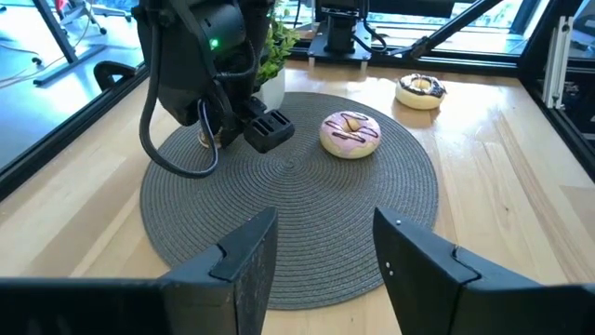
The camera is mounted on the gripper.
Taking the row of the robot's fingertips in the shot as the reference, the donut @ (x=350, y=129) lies above it.
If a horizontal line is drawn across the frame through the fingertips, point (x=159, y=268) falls below it.
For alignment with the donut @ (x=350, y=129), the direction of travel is right.
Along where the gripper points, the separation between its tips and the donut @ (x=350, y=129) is 0.309 m.
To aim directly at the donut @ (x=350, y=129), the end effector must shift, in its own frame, down.
